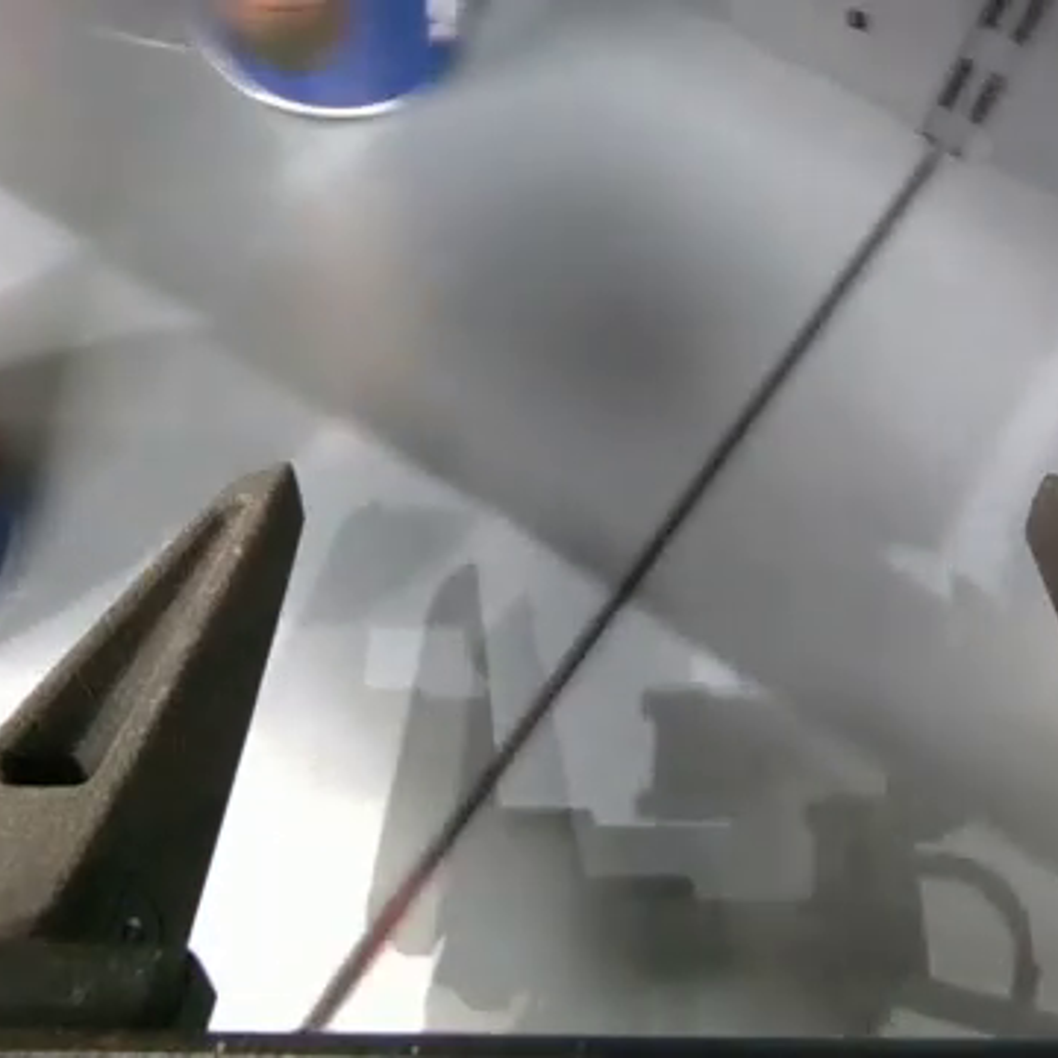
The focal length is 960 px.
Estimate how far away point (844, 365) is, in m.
0.224
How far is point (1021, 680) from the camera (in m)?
0.196
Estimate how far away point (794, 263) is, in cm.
23.5
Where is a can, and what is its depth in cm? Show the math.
Position in the image: (324, 57)
Edge pixels: (213, 58), (451, 58)
Size in pixels = 451 - 213 = 238 px
Real size ~ 6.0 cm
Depth = focal length * real size / size in pixels = 960 * 6.0 / 238 = 24.2 cm
